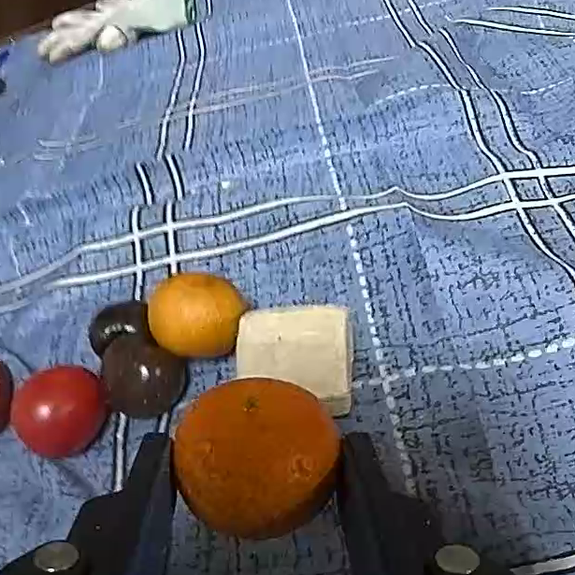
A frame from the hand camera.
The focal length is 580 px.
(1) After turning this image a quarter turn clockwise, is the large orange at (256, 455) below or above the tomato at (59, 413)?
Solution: Below.
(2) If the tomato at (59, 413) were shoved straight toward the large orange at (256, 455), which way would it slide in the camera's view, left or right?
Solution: Right.
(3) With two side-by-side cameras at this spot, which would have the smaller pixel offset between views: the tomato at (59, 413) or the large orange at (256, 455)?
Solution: The tomato.
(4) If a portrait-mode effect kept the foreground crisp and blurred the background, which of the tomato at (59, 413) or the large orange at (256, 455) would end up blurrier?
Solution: The tomato.
